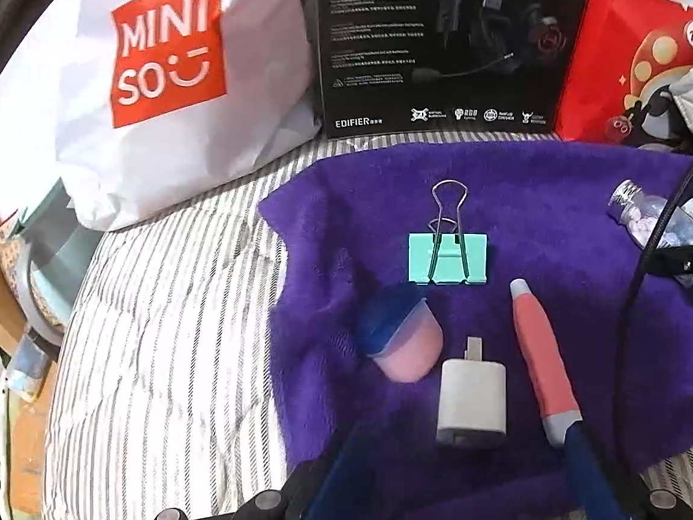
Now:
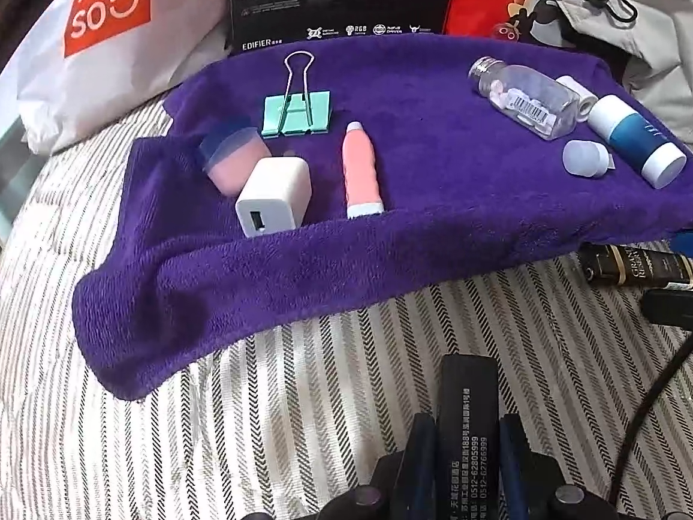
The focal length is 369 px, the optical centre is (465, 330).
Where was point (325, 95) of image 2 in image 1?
[481, 239]
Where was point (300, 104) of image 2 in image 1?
[452, 247]
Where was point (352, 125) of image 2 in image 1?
[518, 285]
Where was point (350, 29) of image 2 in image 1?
[459, 113]
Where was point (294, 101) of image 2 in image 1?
[445, 243]
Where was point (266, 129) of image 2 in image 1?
[414, 276]
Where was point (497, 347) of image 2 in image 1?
out of view
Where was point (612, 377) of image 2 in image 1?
out of view
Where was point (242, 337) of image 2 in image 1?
out of view
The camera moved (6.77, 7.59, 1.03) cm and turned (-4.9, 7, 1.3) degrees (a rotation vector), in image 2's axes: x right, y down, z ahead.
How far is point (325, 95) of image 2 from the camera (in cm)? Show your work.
Match in image 1: (481, 239)
Lens distortion: too large to triangulate
Depth ~ 17.5 cm
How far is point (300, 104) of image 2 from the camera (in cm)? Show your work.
Match in image 1: (452, 247)
Lens distortion: too large to triangulate
Depth ~ 17.2 cm
